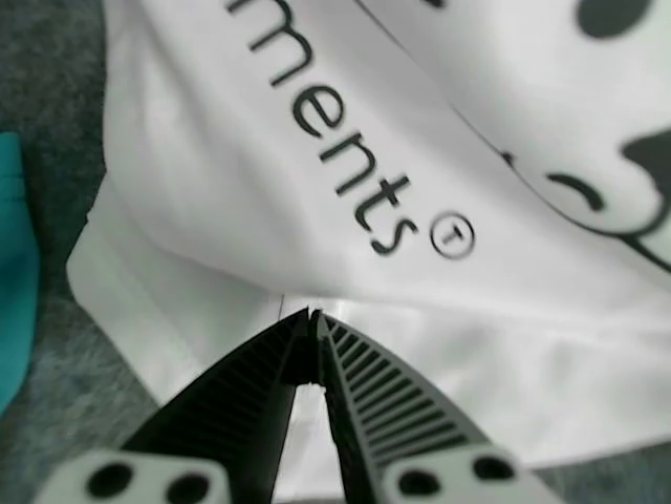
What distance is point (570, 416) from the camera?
0.148 meters

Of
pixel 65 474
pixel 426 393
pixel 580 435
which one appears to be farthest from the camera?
pixel 580 435

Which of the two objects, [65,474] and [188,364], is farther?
[188,364]

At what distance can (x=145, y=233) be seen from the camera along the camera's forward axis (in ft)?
0.452

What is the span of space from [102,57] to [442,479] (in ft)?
0.433

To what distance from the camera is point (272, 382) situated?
0.113m

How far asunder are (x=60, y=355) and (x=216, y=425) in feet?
0.251

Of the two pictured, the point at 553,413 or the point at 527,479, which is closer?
the point at 527,479

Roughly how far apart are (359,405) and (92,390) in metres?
0.093

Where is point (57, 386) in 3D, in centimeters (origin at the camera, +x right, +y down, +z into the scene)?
(-8.4, 4.4, 14.9)

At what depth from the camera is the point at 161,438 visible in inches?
3.70

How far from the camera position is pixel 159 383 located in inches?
5.75

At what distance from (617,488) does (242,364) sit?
12.3 cm

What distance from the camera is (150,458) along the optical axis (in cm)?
8.2

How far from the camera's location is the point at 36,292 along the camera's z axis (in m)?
0.141

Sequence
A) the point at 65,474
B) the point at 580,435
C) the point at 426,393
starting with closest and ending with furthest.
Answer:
the point at 65,474
the point at 426,393
the point at 580,435

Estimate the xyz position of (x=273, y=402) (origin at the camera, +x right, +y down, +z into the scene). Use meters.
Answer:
(-0.013, 0.036, 0.110)

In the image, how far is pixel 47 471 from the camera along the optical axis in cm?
15.4

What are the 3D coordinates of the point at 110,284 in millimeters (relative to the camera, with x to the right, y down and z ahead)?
(-64, 11, 141)

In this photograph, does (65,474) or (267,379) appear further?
(267,379)

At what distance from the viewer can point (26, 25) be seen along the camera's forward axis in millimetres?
130

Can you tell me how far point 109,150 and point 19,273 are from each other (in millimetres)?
46
